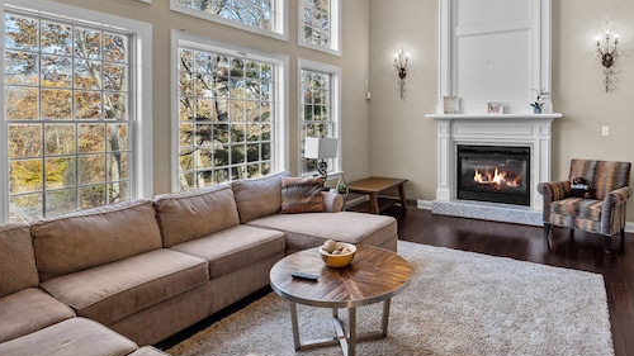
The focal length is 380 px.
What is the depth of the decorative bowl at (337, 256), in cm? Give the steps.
Opposite edges: (318, 250), (356, 250)
Actual size ~ 23.3 cm
Size in pixels = 356 - 318 = 38 px
Distance = focal length * actual size / size in pixels = 380 * 23.3 / 38 = 233.0 cm
